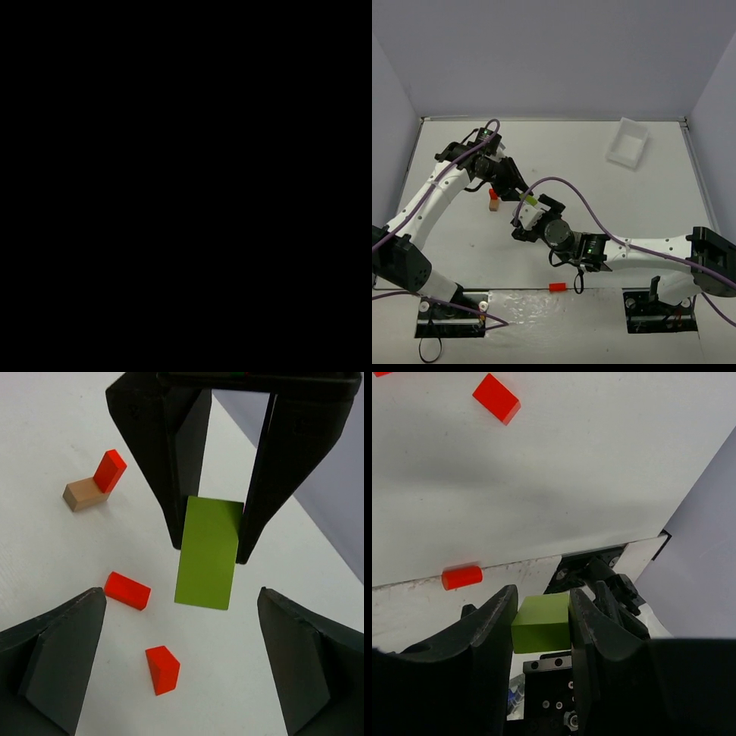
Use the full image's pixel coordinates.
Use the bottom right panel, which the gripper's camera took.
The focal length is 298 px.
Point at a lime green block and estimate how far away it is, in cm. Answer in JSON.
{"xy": [541, 624], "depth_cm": 12.3}
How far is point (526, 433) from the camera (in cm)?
32.3
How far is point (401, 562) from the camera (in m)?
0.345
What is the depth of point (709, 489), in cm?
70.6
